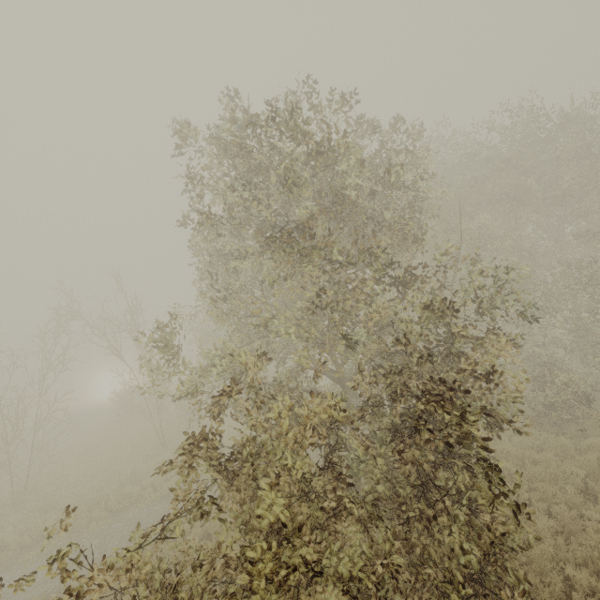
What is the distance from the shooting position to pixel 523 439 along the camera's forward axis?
11828 millimetres

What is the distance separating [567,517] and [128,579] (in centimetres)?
1021

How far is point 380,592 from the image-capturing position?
13.3 ft

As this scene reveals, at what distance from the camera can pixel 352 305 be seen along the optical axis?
25.5 ft

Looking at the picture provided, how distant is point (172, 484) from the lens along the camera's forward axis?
13.9m

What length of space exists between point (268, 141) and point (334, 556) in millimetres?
7414

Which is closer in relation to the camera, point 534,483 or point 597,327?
point 534,483

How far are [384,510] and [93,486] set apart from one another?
16.9 meters

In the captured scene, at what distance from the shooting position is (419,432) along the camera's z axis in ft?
13.2

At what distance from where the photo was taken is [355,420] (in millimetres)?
5152

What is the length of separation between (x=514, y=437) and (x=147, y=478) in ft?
54.6

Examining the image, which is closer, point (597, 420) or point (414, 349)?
point (414, 349)

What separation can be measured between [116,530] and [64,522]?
36.1 ft

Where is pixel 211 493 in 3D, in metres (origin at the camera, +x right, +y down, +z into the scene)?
(-3.82, 8.34, 12.93)

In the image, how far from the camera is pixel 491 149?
15.4 meters

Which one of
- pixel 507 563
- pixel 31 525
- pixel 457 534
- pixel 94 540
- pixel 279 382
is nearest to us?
pixel 457 534

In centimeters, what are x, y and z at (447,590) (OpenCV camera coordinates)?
(226, 443, 458)

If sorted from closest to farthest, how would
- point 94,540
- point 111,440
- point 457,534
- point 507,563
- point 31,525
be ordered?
1. point 457,534
2. point 507,563
3. point 94,540
4. point 31,525
5. point 111,440

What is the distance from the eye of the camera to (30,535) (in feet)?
39.3

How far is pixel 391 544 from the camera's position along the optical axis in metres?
4.41

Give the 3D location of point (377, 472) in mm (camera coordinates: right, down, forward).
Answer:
(1305, 2903, 5062)

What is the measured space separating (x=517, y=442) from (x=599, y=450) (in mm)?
2377

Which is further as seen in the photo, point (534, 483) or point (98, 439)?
point (98, 439)
